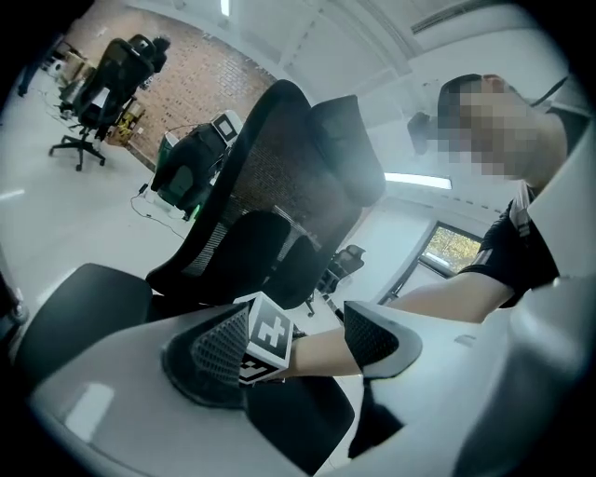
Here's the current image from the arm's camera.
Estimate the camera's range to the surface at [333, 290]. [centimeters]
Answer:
172.9 cm from the camera.
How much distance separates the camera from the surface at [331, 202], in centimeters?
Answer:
Approximately 41.8 cm.
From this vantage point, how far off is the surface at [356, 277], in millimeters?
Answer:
I'd estimate 2489 mm.
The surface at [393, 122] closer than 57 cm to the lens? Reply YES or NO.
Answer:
NO
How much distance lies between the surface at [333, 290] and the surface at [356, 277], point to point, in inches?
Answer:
Somewhere around 39.0 in.
